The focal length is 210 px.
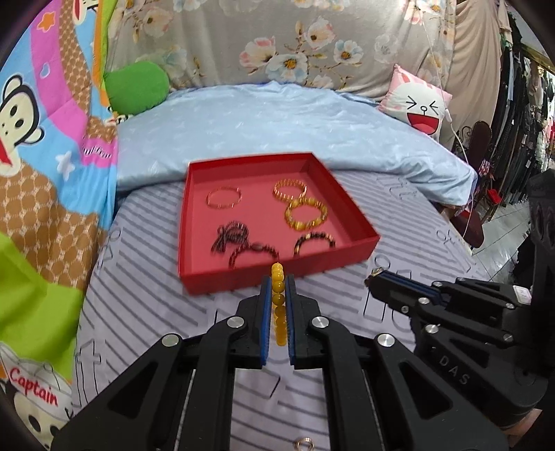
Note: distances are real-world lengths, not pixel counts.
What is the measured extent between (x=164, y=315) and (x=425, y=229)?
0.445m

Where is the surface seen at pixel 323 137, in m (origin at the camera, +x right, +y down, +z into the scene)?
(0.119, -0.227, 0.513)

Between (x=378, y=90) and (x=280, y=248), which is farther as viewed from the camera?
(x=378, y=90)

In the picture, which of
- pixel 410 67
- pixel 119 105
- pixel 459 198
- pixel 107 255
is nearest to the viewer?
pixel 107 255

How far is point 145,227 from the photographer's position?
0.989 ft

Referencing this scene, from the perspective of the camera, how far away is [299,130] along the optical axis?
0.528 meters

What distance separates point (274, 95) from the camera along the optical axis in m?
0.843

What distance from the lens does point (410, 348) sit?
0.620 ft

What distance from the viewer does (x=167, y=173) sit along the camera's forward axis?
14.33 inches

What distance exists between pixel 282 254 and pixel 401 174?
0.424 meters

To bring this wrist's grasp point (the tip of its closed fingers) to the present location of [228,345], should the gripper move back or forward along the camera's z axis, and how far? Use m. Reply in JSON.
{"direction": "back", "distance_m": 0.064}

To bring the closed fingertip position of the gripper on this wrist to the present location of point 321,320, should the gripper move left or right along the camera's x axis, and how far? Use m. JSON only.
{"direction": "right", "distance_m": 0.018}

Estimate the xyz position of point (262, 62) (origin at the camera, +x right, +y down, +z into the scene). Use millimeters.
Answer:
(-75, -822, 850)

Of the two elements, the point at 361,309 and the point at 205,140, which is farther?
the point at 205,140

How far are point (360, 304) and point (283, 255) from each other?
121mm

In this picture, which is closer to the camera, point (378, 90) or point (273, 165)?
point (273, 165)

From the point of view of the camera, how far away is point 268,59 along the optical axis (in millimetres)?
836

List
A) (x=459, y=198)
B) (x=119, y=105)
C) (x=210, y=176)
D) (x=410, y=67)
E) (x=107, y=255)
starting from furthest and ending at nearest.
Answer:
(x=410, y=67)
(x=119, y=105)
(x=459, y=198)
(x=210, y=176)
(x=107, y=255)

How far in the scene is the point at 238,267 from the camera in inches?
8.23

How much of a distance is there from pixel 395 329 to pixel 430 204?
343mm

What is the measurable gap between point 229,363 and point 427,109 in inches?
49.34

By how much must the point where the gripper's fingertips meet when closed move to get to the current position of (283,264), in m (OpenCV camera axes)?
(0.007, 0.007, 0.094)

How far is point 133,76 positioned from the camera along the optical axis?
59.9 cm

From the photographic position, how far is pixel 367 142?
540 millimetres

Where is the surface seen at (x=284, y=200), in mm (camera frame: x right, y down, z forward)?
(13, -43, 366)

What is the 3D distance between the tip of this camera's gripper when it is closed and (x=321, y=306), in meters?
0.130

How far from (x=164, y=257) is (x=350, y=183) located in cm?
37.0
